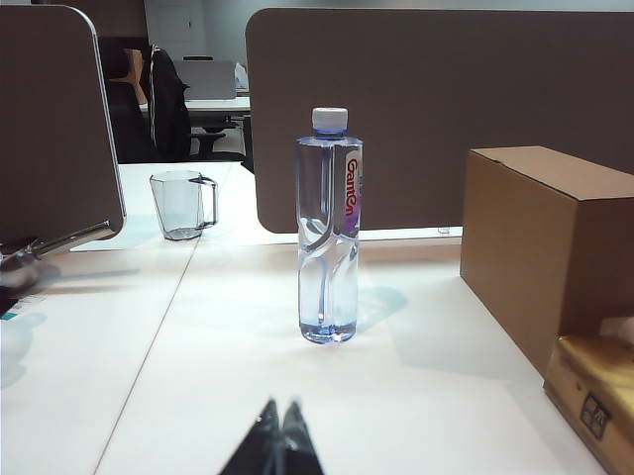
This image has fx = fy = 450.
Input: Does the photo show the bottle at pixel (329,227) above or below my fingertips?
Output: Above
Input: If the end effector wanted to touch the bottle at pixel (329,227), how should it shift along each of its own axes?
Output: 1.0 cm to the right; 11.6 cm down; 31.1 cm forward
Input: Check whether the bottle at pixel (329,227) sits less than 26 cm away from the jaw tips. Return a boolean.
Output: False
